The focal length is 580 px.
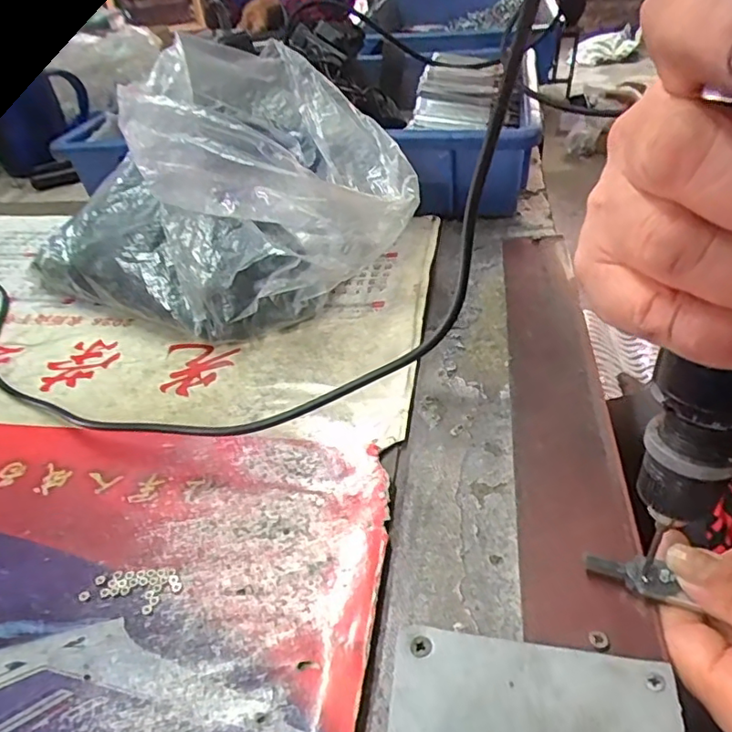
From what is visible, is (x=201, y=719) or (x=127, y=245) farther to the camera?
(x=127, y=245)

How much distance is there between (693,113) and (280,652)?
22.0 cm

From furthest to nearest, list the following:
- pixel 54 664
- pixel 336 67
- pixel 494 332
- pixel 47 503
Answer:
pixel 336 67 → pixel 494 332 → pixel 47 503 → pixel 54 664

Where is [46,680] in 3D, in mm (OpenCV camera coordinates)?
(-124, 122, 224)

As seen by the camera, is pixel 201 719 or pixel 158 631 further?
pixel 158 631

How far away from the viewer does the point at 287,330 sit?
1.275 ft

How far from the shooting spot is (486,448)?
297 millimetres

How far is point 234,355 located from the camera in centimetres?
37.7

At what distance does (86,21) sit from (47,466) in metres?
0.958

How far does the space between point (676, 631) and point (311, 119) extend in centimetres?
39.0

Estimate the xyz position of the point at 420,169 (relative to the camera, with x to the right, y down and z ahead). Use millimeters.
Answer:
(43, -154, 455)

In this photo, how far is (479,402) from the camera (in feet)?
1.058

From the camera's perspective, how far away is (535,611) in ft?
0.743

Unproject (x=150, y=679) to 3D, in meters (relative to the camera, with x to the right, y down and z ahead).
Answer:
(-0.082, 0.119, 0.220)

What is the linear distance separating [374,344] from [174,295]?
5.46 inches

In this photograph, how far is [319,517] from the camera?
270 mm

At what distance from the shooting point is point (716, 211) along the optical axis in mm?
130

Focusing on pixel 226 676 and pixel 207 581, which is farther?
pixel 207 581

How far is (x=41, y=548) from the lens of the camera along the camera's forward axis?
0.894ft

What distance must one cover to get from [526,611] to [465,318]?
0.201 meters

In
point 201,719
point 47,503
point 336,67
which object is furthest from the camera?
point 336,67

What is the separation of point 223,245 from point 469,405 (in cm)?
18.9

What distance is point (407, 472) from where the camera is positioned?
11.40 inches
